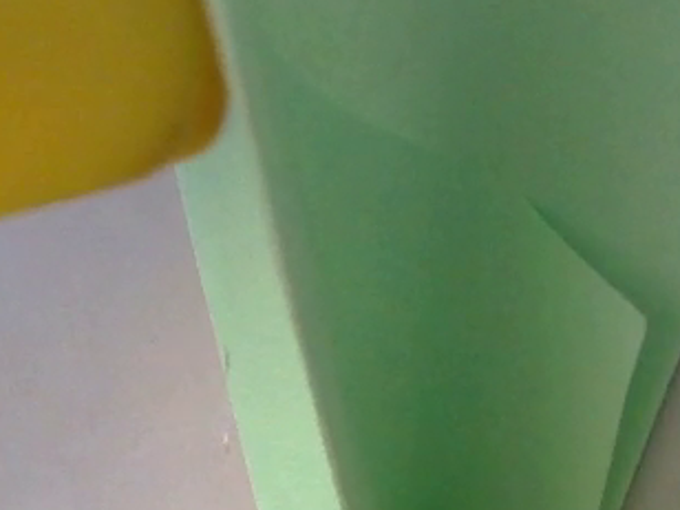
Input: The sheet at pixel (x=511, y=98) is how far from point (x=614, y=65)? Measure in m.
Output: Around 0.011 meters, point to point.
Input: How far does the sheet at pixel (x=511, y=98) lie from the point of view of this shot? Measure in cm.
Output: It's 8.0 centimeters away.
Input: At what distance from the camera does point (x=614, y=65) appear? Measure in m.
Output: I'd estimate 0.071 meters.
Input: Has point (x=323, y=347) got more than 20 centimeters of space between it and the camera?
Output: nope
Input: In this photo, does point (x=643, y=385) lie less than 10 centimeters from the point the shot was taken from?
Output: yep
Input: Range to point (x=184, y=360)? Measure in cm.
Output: Roughly 13.1 centimeters.
